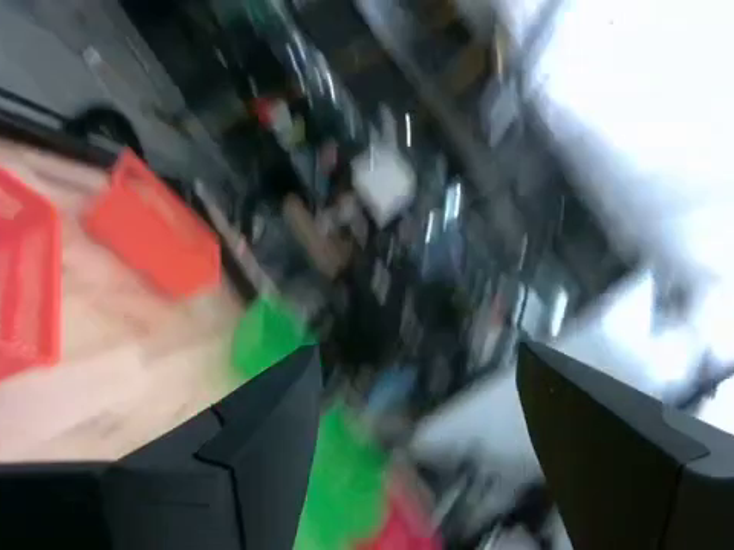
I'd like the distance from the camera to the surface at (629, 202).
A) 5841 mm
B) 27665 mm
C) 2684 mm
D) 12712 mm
C)
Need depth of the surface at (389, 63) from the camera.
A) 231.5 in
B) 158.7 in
B)
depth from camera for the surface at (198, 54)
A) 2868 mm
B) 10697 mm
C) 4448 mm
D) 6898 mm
C)
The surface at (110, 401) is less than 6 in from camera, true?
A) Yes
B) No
B)
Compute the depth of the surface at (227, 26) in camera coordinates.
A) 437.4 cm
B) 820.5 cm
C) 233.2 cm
A)
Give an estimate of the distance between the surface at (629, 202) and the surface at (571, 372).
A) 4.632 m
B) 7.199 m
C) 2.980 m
C)
